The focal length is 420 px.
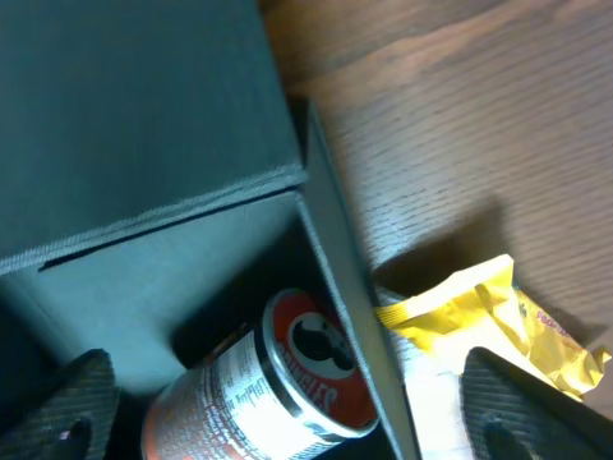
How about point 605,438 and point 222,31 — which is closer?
point 605,438

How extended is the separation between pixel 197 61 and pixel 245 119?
0.018m

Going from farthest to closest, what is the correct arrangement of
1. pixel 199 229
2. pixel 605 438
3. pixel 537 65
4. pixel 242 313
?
pixel 242 313, pixel 199 229, pixel 537 65, pixel 605 438

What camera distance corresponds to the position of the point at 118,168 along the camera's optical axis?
9.3cm

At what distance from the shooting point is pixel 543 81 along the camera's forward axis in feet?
0.528

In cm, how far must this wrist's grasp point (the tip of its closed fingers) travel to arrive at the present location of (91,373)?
4.0

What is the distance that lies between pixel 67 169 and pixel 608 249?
22.5 centimetres

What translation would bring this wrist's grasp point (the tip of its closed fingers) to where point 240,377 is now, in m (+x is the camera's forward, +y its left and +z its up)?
(0.074, 0.021, -0.026)

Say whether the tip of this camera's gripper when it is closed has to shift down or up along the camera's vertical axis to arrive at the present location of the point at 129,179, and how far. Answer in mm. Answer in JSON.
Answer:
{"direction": "up", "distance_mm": 46}

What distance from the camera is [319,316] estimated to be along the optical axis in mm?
195

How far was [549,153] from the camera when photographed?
0.577 ft

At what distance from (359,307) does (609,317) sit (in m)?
0.160

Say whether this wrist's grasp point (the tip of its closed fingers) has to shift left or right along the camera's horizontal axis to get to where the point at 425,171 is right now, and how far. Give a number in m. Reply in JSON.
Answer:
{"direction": "right", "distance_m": 0.057}

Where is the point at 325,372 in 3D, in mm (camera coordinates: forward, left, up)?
(173, -7, -59)

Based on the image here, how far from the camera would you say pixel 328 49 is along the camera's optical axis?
0.507 ft

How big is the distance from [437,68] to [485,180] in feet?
0.178

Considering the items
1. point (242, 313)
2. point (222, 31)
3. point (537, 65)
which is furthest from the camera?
point (242, 313)

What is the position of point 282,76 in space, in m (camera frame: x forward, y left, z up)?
(0.159, 0.009, 0.059)

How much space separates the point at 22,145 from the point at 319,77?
10.5cm

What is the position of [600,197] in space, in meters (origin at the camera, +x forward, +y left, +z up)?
(0.187, -0.127, 0.014)

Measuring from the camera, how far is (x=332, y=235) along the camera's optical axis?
0.421 ft

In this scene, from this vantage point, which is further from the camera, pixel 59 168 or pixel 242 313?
pixel 242 313

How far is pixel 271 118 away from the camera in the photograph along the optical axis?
8.9cm

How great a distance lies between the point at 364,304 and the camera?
0.168 metres

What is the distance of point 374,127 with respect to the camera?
0.170m

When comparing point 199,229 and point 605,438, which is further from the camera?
point 199,229

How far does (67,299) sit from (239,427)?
0.122 meters
